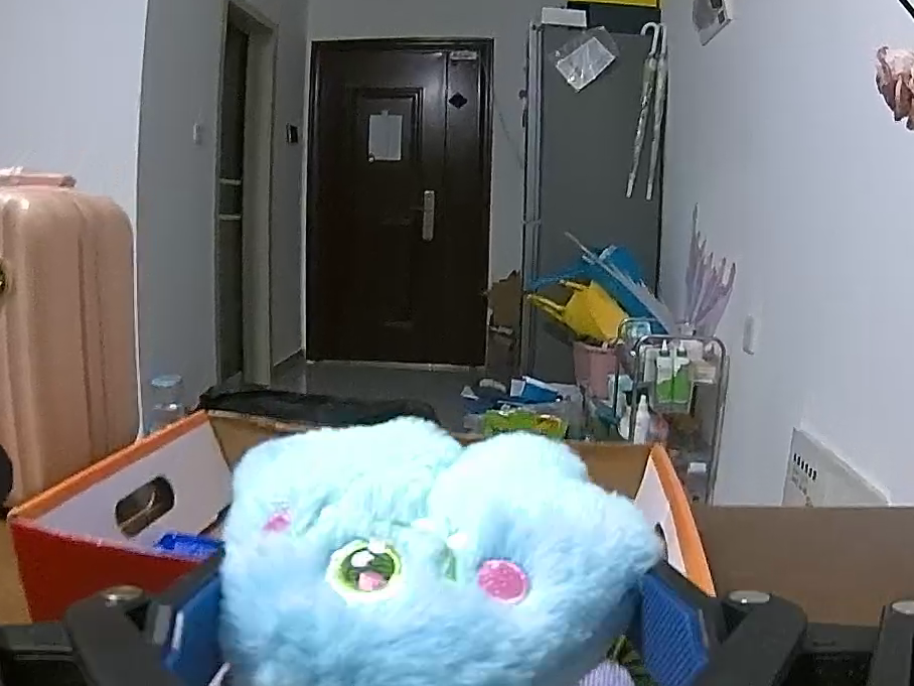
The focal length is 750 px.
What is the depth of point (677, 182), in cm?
254.8
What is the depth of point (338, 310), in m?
4.84
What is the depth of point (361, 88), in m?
4.52
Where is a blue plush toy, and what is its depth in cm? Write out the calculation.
Location: (426, 562)
Edges: (219, 578), (634, 603)
Size in the image = √((634 − 219)² + (603 − 578)²) = 416 px
Real size ≈ 6.9 cm
Depth = focal length × real size / size in the image = 750 × 6.9 / 416 = 12.4 cm
